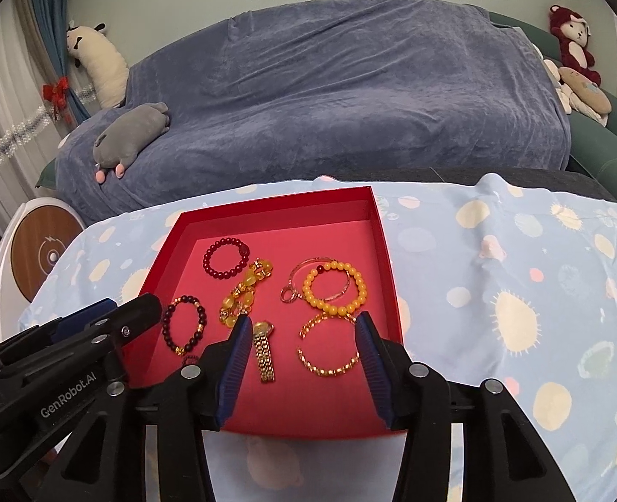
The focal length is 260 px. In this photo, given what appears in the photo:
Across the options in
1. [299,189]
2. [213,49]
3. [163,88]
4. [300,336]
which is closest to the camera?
[300,336]

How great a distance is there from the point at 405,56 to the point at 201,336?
119.6cm

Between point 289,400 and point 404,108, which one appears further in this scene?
point 404,108

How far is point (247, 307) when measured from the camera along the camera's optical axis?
0.827 feet

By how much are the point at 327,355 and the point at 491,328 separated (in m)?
0.14

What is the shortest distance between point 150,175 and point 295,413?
0.96 meters

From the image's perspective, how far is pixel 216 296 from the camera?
274 millimetres

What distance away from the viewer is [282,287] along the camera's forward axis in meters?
0.27

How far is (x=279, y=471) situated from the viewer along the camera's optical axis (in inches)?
5.68

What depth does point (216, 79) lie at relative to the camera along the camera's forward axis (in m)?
1.03

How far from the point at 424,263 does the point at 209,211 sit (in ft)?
0.85

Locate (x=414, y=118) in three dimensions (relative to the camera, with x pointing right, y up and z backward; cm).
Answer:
(33.2, 41.2, -70.4)

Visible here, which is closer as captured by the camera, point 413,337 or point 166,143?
point 413,337

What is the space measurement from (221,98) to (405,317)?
1223mm

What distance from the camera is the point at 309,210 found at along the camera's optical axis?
30.7 cm

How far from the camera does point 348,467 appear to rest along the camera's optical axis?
0.459 ft

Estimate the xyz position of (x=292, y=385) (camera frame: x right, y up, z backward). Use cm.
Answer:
(-1.3, -10.8, -19.4)

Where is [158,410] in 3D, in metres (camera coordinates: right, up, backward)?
(-0.045, -0.048, -0.060)

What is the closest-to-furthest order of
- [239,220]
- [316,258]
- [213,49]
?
[316,258], [239,220], [213,49]

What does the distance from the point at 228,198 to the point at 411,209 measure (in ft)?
0.93

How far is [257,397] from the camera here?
0.19 m

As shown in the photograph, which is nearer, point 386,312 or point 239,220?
point 386,312

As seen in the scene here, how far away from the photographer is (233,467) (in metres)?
0.15
